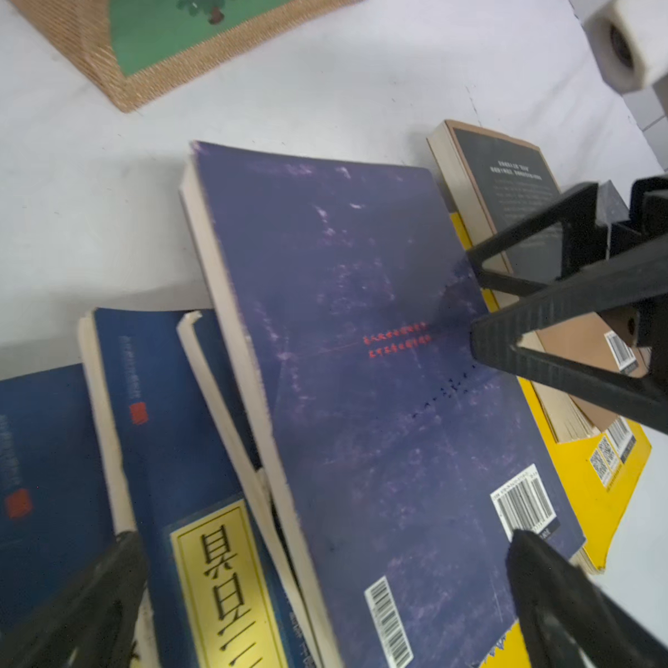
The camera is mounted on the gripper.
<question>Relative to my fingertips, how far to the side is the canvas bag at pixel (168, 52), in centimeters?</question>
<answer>8.2 centimeters left.</answer>
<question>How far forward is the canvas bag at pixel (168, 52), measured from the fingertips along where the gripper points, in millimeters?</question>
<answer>Estimated 189 millimeters.</answer>
